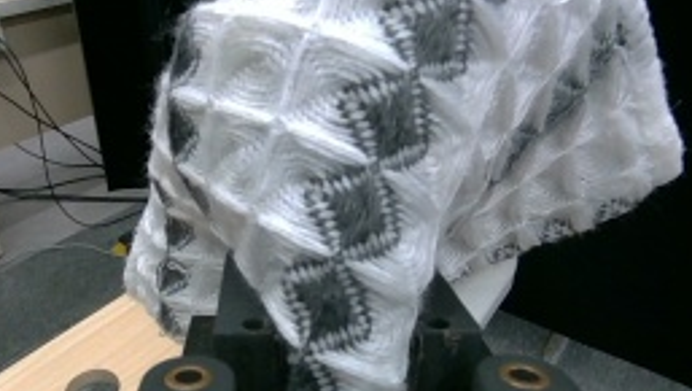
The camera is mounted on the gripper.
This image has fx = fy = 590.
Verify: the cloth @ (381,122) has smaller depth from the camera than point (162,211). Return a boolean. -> true
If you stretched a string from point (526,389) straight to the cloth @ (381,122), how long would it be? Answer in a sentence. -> Between point (526,389) and the cloth @ (381,122), the distance is 0.037m.
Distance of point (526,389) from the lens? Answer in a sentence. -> Looking through the camera, point (526,389) is about 0.071m away.
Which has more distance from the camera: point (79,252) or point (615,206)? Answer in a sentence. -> Comparing point (79,252) and point (615,206), the more distant object is point (79,252).
